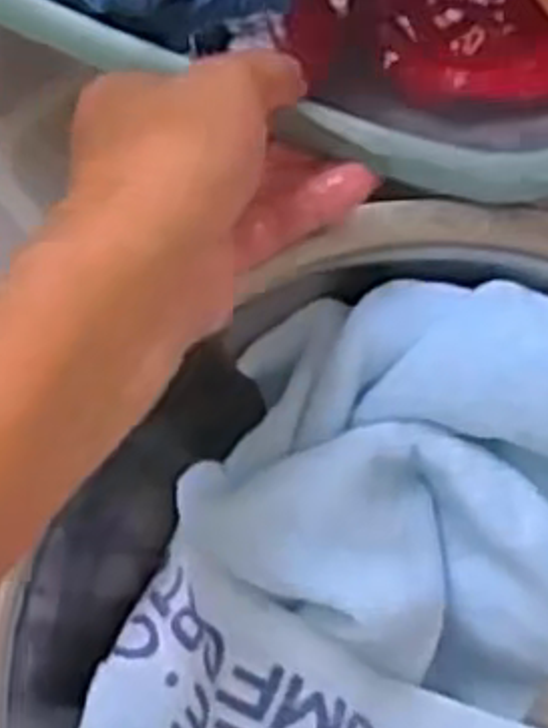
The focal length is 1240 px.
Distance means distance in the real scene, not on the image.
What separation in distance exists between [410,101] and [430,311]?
0.073 m

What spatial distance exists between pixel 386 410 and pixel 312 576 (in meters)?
0.062

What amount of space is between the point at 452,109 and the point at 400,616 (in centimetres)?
17.3

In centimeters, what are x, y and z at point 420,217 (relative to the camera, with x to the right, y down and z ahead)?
(5.2, -5.2, 43.7)

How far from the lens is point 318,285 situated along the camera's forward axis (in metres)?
0.452

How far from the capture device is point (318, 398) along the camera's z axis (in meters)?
0.441

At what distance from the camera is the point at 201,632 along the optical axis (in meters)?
0.459

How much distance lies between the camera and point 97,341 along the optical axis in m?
0.311

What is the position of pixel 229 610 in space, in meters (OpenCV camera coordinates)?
(-0.016, 0.084, 0.447)

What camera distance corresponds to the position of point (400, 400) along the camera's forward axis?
0.438m

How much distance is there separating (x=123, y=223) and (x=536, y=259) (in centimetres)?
18.6

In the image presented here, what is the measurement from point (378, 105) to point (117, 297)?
0.149m

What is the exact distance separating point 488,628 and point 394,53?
210mm

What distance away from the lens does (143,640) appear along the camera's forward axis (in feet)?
1.567

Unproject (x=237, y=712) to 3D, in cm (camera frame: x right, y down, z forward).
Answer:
(-1.2, 11.6, 43.7)

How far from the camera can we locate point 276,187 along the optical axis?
1.386 ft

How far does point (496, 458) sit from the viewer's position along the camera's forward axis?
44.2cm

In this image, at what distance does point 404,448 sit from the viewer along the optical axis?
440 millimetres
